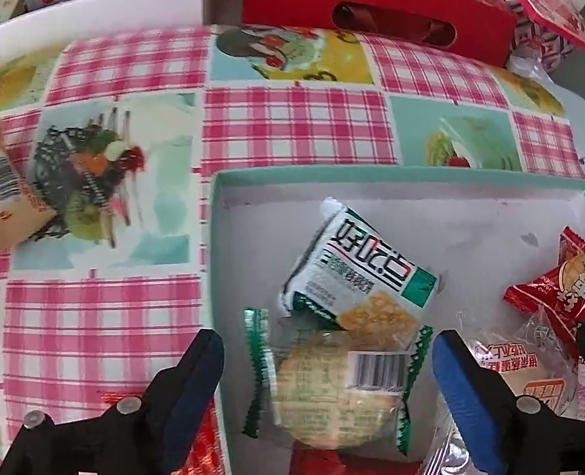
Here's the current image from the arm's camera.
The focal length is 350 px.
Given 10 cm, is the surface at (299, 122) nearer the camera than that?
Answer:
no
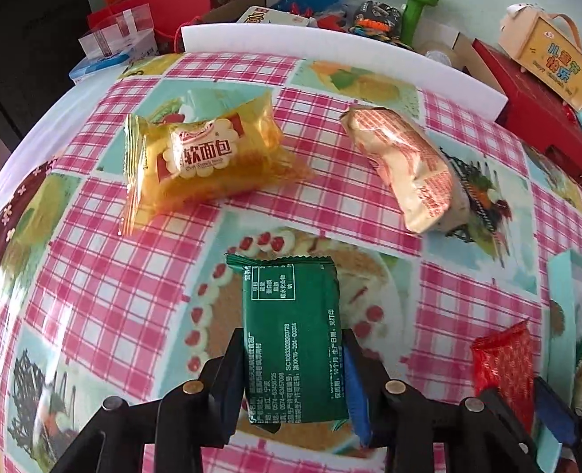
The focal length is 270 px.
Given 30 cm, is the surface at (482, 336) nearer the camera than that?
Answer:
yes
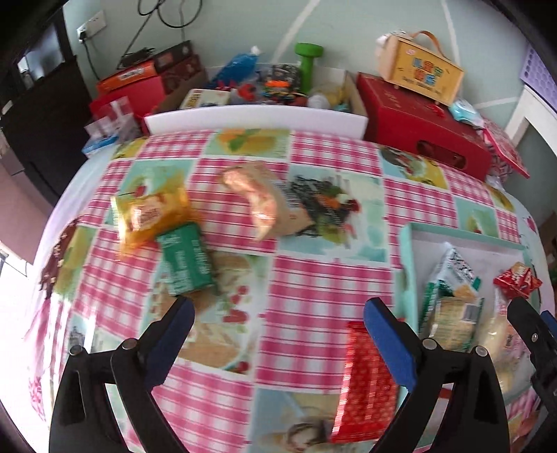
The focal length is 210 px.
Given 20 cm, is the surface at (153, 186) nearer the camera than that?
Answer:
no
